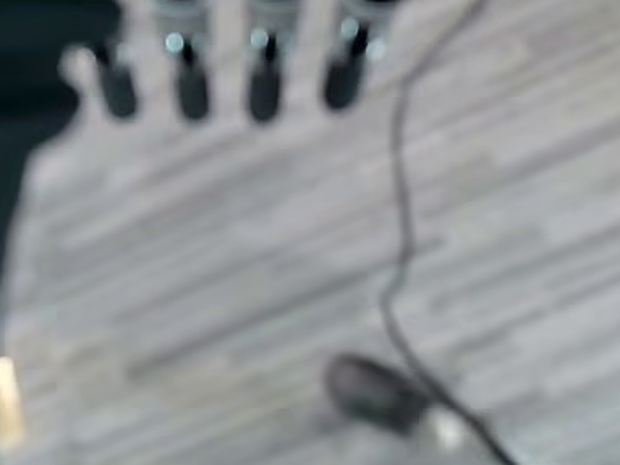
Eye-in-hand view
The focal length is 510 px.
Q: What's the z-distance of the surface at (552,33) from the camera?
A) 63.0 cm B) 97.0 cm
A: A) 63.0 cm
Q: What's the straight distance from the surface at (392,263) over to the surface at (562,0)?
A) 36.5 cm B) 20.7 cm C) 11.7 cm D) 64.5 cm
A: A) 36.5 cm
Q: For the log: distance between the surface at (167,428) and the surface at (609,127)?
A) 61.6 cm B) 130.6 cm
A: A) 61.6 cm
Q: Work out how far the surface at (295,245) is from the surface at (227,119).
A) 5.0 cm B) 18.3 cm C) 9.6 cm D) 2.6 cm
A: B) 18.3 cm
Q: How far back from the lens is the surface at (227,119)?
A) 13.7 cm B) 29.6 cm C) 138.0 cm D) 64.0 cm
A: D) 64.0 cm
Q: Where along the depth axis is the surface at (609,127), counting from the camera?
A) 31.5 cm B) 62.8 cm
A: B) 62.8 cm
